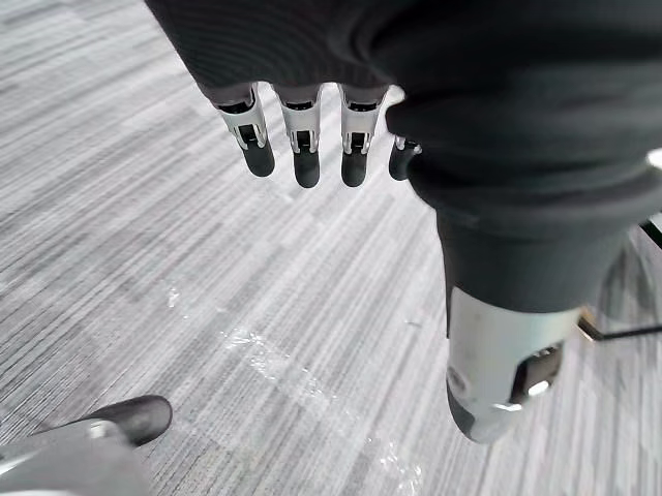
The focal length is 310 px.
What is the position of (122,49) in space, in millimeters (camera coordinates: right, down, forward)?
(-487, -469, 699)

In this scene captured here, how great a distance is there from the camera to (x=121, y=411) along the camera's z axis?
0.452 meters

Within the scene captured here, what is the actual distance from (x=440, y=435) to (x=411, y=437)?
0.234 feet

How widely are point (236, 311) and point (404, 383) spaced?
0.375 m

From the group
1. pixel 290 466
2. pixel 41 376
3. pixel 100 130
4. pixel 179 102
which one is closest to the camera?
pixel 41 376

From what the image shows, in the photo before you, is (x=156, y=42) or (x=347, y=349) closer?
(x=347, y=349)

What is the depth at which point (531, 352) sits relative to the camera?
3.12 inches

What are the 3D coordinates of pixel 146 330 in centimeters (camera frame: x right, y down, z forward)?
(-31.0, 11.6, 50.2)

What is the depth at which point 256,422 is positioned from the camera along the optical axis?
519 mm

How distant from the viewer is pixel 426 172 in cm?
6.9

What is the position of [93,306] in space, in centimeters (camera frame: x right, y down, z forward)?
(-38.2, 7.6, 48.6)

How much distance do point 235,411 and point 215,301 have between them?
18.7 centimetres

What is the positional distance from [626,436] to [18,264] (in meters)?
1.498

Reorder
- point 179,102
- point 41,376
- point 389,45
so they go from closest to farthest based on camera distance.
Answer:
point 389,45, point 41,376, point 179,102

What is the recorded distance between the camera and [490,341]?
8.2 cm

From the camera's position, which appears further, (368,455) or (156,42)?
(156,42)

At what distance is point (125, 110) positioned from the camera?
0.649 metres

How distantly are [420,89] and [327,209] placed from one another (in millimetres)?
678

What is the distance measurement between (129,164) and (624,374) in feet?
4.897

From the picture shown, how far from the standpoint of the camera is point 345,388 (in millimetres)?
600

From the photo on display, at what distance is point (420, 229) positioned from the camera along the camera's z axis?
0.844 meters

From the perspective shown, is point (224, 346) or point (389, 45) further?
point (224, 346)

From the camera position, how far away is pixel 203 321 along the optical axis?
0.539 m
